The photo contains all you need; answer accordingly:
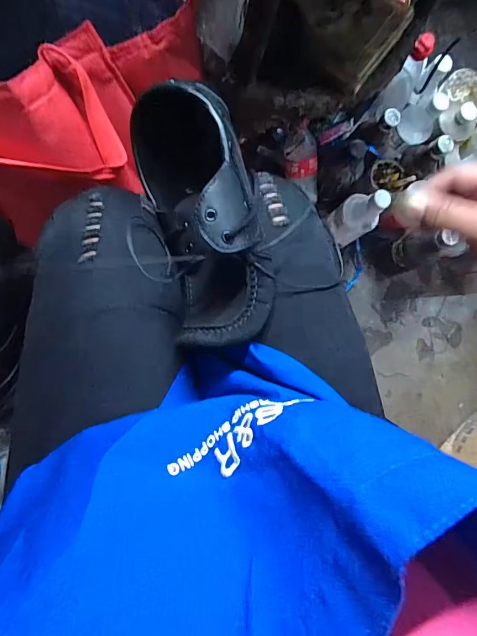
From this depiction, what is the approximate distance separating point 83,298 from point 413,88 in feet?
2.24

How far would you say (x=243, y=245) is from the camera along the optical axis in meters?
0.30

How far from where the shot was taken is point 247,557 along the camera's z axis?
147 millimetres

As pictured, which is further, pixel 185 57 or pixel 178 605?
pixel 185 57

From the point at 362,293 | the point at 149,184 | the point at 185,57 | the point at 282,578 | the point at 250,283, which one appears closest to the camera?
the point at 282,578

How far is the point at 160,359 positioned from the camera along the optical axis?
1.091 feet

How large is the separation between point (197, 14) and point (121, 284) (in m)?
0.30

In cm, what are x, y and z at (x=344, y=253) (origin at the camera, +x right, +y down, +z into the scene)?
(21.2, -12.8, 79.1)

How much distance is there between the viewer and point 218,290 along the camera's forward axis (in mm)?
340

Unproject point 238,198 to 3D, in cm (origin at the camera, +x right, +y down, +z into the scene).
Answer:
(0.0, -9.1, 30.0)

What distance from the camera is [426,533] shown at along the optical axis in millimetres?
97

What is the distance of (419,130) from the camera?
721mm

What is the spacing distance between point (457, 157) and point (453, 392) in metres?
0.47

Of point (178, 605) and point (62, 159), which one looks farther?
point (62, 159)

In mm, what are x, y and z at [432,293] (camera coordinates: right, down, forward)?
(402, -51, 822)

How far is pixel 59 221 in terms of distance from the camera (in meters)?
0.34

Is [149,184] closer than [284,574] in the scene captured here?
No

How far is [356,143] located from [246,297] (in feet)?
1.47

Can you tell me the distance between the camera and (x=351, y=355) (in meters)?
0.36

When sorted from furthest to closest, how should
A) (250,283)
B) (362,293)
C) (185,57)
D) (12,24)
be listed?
(362,293) → (12,24) → (185,57) → (250,283)

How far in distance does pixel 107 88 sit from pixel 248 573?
0.48m

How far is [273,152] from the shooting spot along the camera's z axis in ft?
2.41

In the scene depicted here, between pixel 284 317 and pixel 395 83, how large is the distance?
61.1 cm
